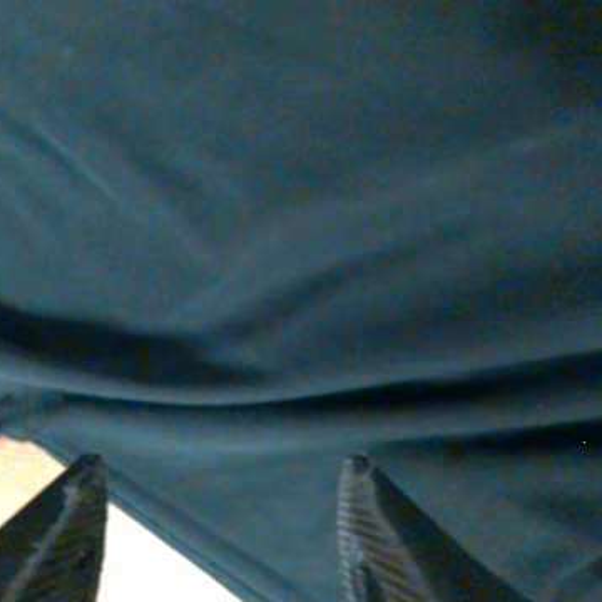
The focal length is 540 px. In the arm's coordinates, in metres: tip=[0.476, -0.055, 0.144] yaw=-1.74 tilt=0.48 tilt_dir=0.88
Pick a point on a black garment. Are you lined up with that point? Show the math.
Black garment: at (293, 234)
Where the gripper would land: (373, 317)
Gap right in the image: about -0.037 m
Gap up in the image: about 0.034 m
Image right, in the arm's axes = (cos(yaw), sin(yaw)) = (cos(-1.74), sin(-1.74)) = (-0.168, -0.986)
Image up, in the arm's axes = (-sin(yaw), cos(yaw)) = (0.986, -0.168)
Move = gap right * image right + gap up * image up = -0.037 * (-0.168, -0.986) + 0.034 * (0.986, -0.168) = (0.040, 0.031) m
Target = tip + move = (0.476, -0.055) + (0.040, 0.031) = (0.516, -0.024) m
Length of the move = sqrt(0.040^2 + 0.031^2) = 0.051 m
Lined up (within 0.02 m)? 0.051 >= 0.02, so no
